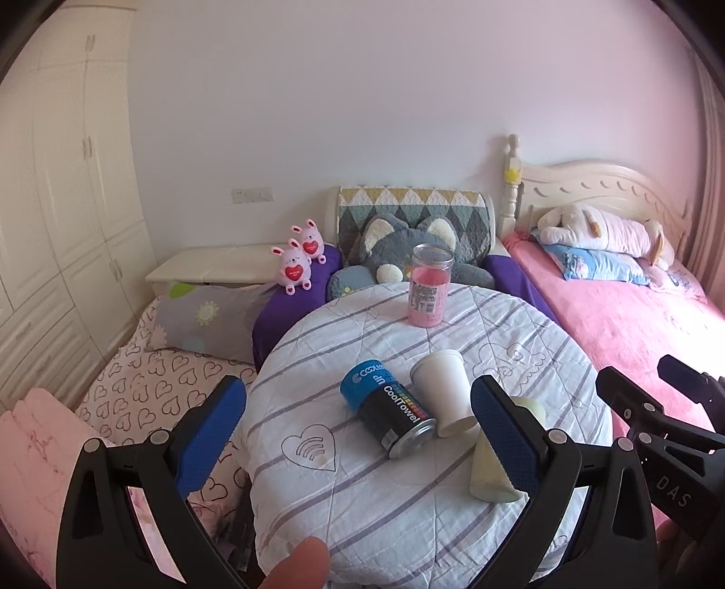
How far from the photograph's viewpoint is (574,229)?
930mm

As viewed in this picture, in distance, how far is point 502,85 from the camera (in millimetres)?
883

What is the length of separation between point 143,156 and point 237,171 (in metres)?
0.809

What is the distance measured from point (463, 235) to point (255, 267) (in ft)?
3.164

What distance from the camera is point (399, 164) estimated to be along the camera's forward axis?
1190mm

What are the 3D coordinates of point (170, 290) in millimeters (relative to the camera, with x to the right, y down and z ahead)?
(-913, -33, 1154)

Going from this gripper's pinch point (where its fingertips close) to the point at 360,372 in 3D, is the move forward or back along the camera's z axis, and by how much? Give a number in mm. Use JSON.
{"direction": "forward", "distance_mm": 187}

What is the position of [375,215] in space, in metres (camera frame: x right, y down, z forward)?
(0.082, -0.339, 1.133)

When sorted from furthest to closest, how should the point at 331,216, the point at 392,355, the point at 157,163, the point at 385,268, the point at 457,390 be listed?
the point at 157,163 > the point at 331,216 > the point at 385,268 > the point at 392,355 > the point at 457,390

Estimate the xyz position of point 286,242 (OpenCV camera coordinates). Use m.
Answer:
(-0.384, -0.302, 1.485)

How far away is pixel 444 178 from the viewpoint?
1190 millimetres

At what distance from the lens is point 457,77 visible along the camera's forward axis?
35.87 inches

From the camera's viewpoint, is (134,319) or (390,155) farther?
(134,319)

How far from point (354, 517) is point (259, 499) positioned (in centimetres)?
12.1

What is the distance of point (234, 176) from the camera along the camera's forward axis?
1.320 m

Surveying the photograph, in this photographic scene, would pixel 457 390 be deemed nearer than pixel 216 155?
Yes

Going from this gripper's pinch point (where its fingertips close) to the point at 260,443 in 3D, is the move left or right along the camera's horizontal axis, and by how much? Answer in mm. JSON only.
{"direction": "left", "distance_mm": 117}

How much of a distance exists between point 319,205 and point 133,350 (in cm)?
119.4

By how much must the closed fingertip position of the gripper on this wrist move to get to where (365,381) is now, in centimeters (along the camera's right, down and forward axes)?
(1.1, 6.1, 17.5)

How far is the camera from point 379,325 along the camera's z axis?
19.06 inches

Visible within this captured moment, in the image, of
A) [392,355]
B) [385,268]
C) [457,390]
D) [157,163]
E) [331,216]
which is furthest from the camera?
[157,163]

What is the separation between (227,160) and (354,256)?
908 millimetres

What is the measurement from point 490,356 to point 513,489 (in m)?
0.247

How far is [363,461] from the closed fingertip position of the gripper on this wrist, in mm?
208

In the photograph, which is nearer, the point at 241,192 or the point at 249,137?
the point at 249,137

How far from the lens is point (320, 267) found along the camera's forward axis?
1005mm

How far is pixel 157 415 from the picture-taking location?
746 mm
